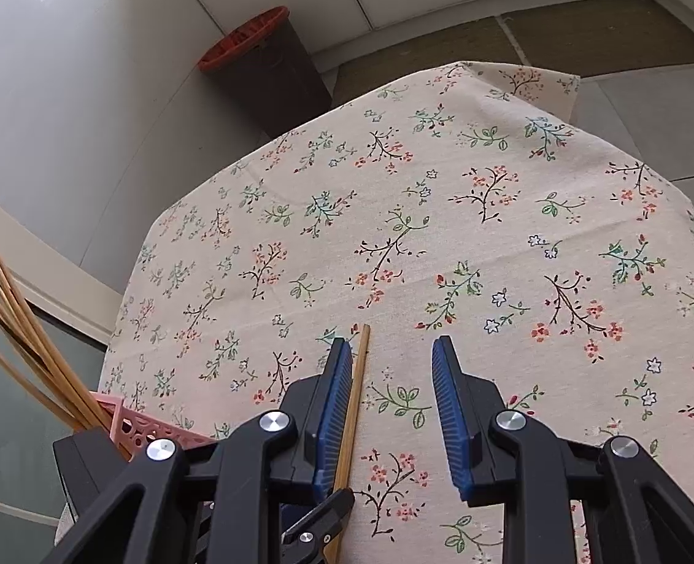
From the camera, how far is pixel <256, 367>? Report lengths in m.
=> 0.289 meters.
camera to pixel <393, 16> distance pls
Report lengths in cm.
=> 84.1 centimeters.
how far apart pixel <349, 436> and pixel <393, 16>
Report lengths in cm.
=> 102.9 centimeters.
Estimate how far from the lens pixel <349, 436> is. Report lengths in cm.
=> 22.6 centimeters.
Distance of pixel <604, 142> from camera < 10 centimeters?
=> No.
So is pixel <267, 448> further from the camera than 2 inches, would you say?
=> Yes.
